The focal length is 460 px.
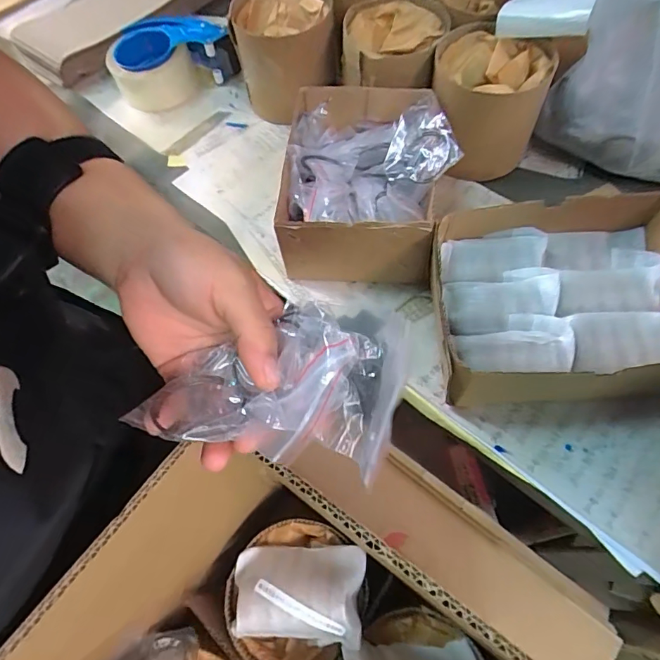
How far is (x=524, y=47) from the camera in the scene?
478mm

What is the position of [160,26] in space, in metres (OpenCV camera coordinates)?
(-0.227, -0.405, 0.608)

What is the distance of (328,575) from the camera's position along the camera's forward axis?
37.7 centimetres

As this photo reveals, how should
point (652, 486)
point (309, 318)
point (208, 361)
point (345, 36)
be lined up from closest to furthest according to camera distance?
point (309, 318) → point (208, 361) → point (652, 486) → point (345, 36)

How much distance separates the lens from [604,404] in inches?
15.76

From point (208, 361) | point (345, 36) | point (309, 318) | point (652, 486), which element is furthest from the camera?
point (345, 36)

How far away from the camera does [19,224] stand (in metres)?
0.261

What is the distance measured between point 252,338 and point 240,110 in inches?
19.80

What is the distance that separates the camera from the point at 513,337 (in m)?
0.394

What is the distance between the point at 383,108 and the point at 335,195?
0.119 m

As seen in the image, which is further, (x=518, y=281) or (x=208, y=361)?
(x=518, y=281)

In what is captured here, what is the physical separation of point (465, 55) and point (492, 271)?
0.255 m

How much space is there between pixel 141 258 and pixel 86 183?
6.1cm

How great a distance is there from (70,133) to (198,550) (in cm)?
32.8

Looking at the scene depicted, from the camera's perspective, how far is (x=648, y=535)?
35.6cm

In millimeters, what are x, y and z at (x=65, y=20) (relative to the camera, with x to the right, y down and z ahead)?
(-443, -519, 765)

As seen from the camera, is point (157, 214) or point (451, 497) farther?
point (451, 497)

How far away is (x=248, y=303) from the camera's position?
22.8cm

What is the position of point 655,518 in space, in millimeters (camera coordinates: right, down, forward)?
(258, 150, 361)

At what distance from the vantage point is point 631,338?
389 millimetres

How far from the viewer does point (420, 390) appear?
0.421 metres

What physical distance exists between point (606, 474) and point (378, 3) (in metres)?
0.561

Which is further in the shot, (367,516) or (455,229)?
(367,516)
